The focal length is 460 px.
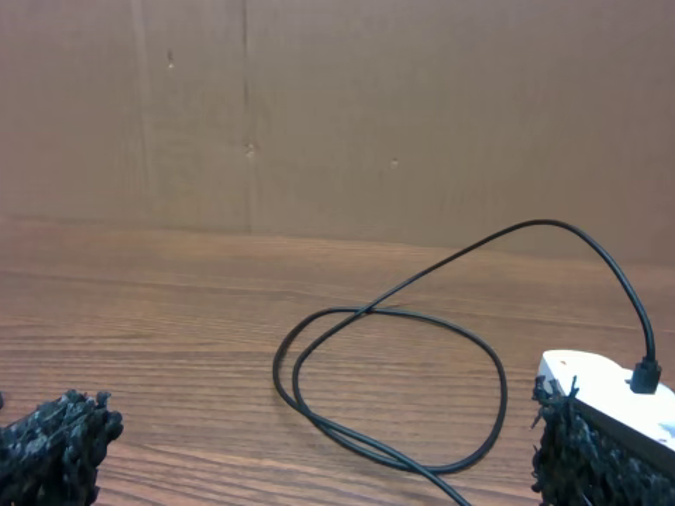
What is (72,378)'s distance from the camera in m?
0.369

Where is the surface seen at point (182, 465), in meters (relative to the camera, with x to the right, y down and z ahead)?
(-0.103, 0.141, 0.299)

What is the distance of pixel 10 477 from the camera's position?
0.066 meters

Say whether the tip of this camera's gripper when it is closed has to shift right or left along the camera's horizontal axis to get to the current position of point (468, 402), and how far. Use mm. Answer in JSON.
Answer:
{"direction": "right", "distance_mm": 106}

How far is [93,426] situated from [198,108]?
569 mm

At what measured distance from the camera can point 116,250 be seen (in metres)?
0.589

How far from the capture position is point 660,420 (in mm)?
280

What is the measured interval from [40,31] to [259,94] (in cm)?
29.8

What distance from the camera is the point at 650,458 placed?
0.068m

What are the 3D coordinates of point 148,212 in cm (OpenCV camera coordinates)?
(-27.7, -5.9, 66.1)

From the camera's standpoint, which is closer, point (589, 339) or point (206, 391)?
point (206, 391)

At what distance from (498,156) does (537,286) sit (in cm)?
16.8

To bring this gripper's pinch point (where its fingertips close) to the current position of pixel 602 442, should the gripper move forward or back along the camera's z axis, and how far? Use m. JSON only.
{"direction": "back", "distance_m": 0.018}

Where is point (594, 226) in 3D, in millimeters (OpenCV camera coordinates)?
(336, -34, 600)

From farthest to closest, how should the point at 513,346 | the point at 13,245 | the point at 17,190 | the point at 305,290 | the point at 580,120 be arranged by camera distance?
the point at 17,190
the point at 13,245
the point at 580,120
the point at 305,290
the point at 513,346

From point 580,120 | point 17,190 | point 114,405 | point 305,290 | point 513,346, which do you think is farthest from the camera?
point 17,190

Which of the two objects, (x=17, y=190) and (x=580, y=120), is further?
(x=17, y=190)

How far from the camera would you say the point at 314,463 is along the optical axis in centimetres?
30.6

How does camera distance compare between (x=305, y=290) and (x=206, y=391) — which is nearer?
(x=206, y=391)

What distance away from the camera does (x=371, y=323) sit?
457 mm

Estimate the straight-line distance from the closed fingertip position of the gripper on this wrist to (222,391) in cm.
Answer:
29.2

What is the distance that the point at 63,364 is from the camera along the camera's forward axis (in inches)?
15.08

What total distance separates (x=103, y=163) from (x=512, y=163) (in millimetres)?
558

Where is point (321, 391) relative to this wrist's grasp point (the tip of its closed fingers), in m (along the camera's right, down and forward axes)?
(-0.011, 0.077, 0.272)

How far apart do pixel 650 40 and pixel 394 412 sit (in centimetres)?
49.9

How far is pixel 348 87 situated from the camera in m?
0.565

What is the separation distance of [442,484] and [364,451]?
2.25 inches
